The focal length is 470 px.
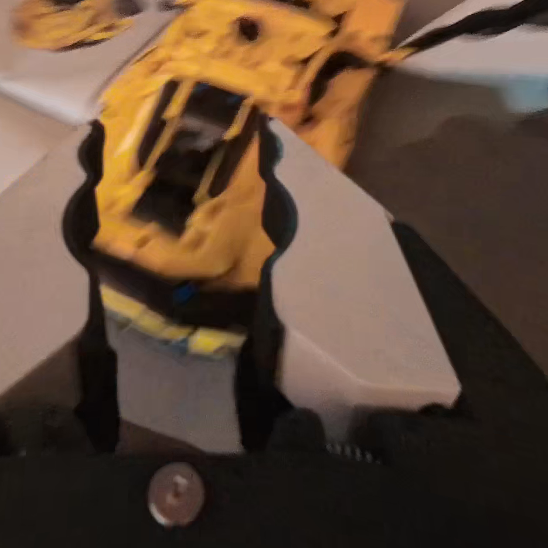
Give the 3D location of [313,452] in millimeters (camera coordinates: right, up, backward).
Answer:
(3, -20, -65)

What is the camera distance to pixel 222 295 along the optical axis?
0.578 ft

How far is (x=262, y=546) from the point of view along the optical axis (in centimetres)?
5.4

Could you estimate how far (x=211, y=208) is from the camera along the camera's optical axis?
7.30 inches

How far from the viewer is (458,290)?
0.289 ft

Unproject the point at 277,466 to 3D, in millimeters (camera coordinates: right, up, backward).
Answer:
(-1, -20, -59)

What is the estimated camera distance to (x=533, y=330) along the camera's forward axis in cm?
24.5

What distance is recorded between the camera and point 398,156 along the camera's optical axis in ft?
0.899

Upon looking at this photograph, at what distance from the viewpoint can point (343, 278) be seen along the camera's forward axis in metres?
0.086

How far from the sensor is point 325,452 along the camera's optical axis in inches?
2.58

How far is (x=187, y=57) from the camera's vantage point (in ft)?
0.649
